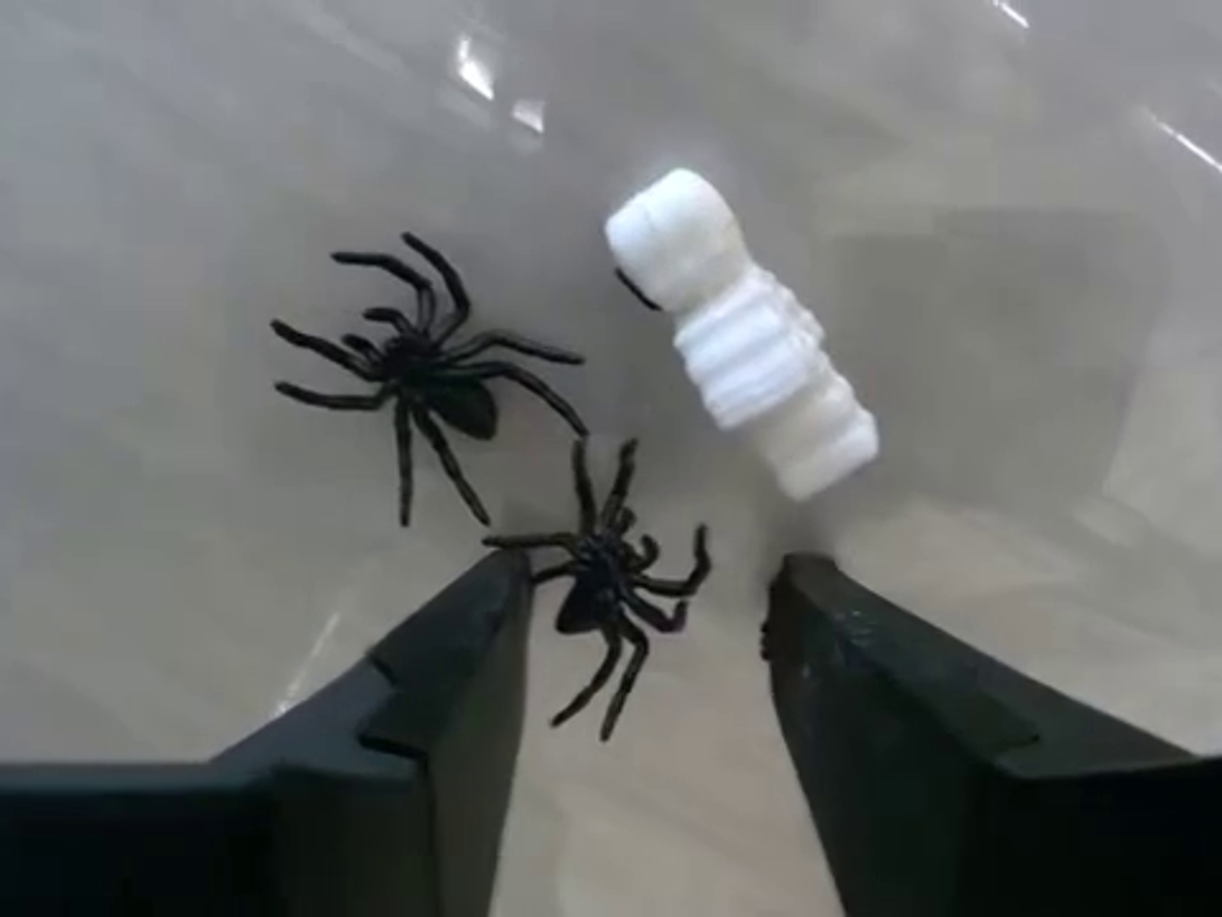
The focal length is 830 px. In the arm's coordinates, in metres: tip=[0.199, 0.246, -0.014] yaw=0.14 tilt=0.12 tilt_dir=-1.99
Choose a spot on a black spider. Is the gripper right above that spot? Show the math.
Black spider: at (612, 584)
Where the gripper would land: (666, 594)
Error right in the picture ≈ -0.007 m
Error up in the picture ≈ 0.009 m
Picture right, in the arm's axes = (cos(yaw), sin(yaw)) = (cos(0.14), sin(0.14)) = (0.990, 0.140)
Picture up, in the arm's axes = (-sin(yaw), cos(yaw)) = (-0.140, 0.990)
Move = error right × picture right + error up × picture up = -0.007 × (0.990, 0.140) + 0.009 × (-0.140, 0.990) = (-0.008, 0.008) m
Target = tip + move = (0.199, 0.246) + (-0.008, 0.008) = (0.191, 0.254) m
Distance to move = √((-0.008)² + 0.008²) = 0.011 m
Lined up (within 0.02 m)? 0.011 < 0.02, so yes
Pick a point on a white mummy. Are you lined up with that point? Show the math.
White mummy: at (739, 332)
Where the gripper would land: (666, 594)
Error right in the picture ≈ 0.006 m
Error up in the picture ≈ 0.040 m
Picture right, in the arm's axes = (cos(yaw), sin(yaw)) = (cos(0.14), sin(0.14)) = (0.990, 0.140)
Picture up, in the arm's axes = (-sin(yaw), cos(yaw)) = (-0.140, 0.990)
Move = error right × picture right + error up × picture up = 0.006 × (0.990, 0.140) + 0.040 × (-0.140, 0.990) = (0.000, 0.040) m
Target = tip + move = (0.199, 0.246) + (0.000, 0.040) = (0.199, 0.286) m
Distance to move = √(0.000² + 0.040²) = 0.040 m
Lined up (within 0.02 m)? 0.040 ≥ 0.02, so no
